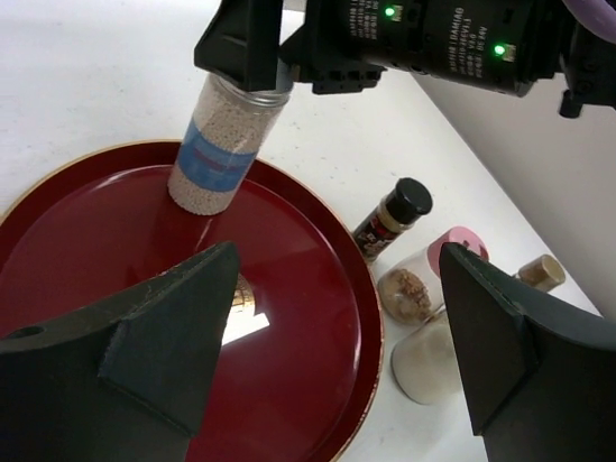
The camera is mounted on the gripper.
**how far the pink-capped jar at (410,289) from gripper fingers
Use millimetres. Format: JSON**
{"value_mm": 289}

**left or right of the jaws: the small black-capped bottle at (410,202)
Format: JSON**
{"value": "right"}

**Should the hand be moved left or right to match up with the white jar at (424,366)? Format: JSON**
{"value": "right"}

**Current distance from fingertips to the dark-red tray at (98,228)? Use millimetres. Format: JSON**
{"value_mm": 270}

**How far ahead along the tool axis is the white jar at (424,366) from the TCP? Use millimetres. Format: JSON**
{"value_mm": 49}

**How far forward must the end effector still travel before its fingertips draw level with the small black-capped bottle at (410,202)? Use millimetres. Format: JSON**
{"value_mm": 171}

